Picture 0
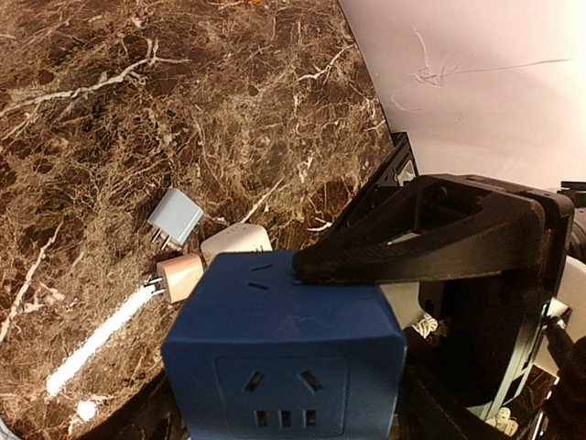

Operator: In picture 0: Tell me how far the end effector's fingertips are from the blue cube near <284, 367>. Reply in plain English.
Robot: 3.2 centimetres in a straight line.
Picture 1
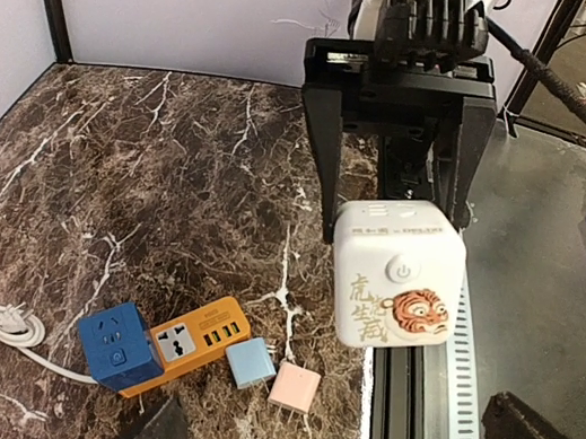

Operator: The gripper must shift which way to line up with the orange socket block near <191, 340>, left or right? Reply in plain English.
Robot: I'm going with left.
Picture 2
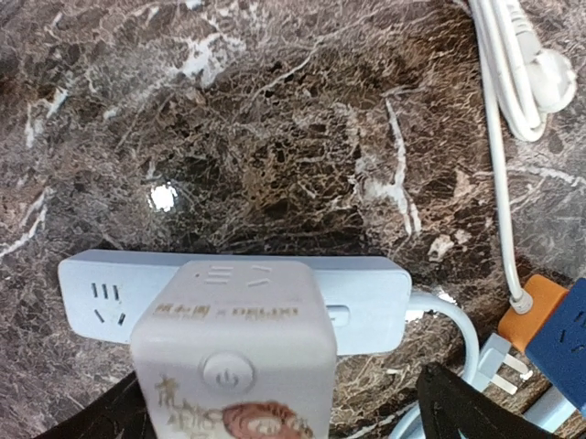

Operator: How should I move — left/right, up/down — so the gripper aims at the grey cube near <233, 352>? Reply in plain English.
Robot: Jog 1.5 centimetres left and 2.8 centimetres up.
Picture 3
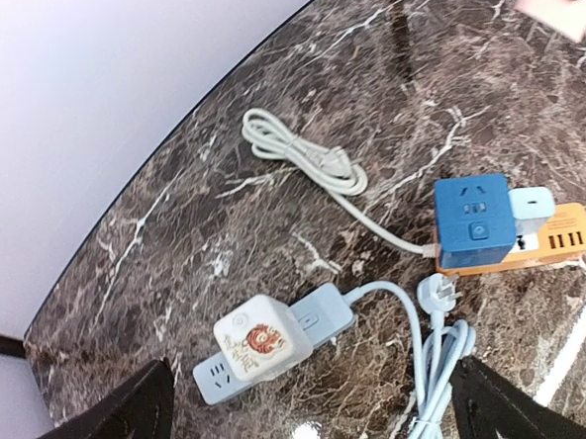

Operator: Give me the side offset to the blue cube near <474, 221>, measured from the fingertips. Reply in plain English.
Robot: It's 11.8 centimetres right.
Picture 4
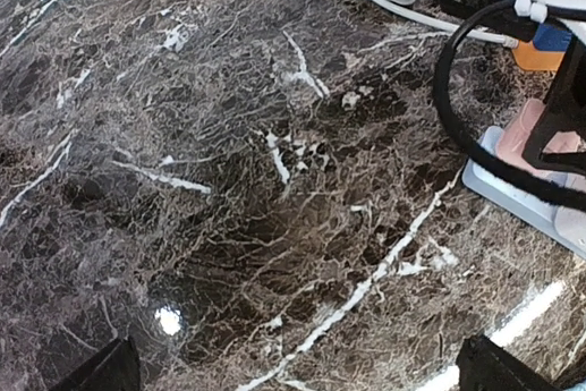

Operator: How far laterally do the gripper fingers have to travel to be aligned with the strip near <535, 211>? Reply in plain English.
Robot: I'd say 16.2 centimetres right.
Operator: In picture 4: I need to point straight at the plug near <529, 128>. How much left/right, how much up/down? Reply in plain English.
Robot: Correction is 13.5 centimetres right and 2.2 centimetres up.
